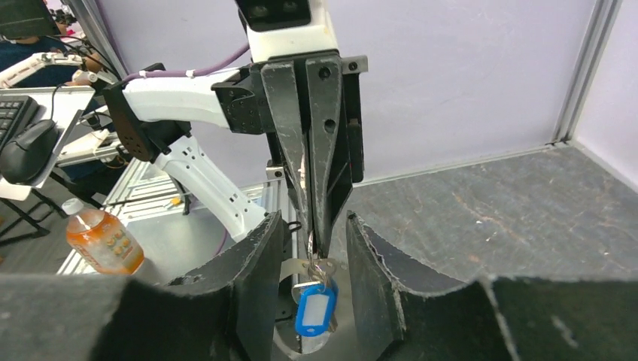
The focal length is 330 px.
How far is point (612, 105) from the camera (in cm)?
70.7
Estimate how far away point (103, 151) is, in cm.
119.4
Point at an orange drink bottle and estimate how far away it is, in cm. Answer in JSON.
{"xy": [98, 236], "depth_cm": 63.7}
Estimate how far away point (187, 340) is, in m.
0.05
